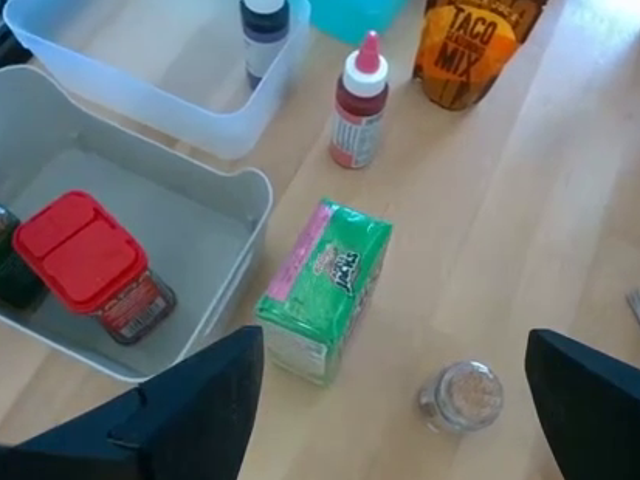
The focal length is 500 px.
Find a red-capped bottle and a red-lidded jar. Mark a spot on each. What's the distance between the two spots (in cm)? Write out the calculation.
Red-capped bottle: at (361, 89), depth ≈ 31.6 cm
Red-lidded jar: at (86, 256), depth ≈ 26.3 cm
Gap in the image plane ≈ 18.1 cm
Depth gap = 31.6 − 26.3 = 5.3 cm
Total distance = √(gap in the image plane² + depth gap²) = √(18.1² + 5.3²) = 18.9 cm
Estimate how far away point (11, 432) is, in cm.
30.6
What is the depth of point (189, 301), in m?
0.344
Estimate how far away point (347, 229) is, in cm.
24.1
